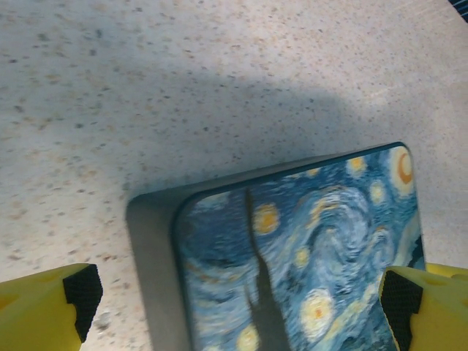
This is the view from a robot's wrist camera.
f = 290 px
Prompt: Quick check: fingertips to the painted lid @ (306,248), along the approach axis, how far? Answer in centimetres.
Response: ~3.2 centimetres

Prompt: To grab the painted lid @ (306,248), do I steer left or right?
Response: Right

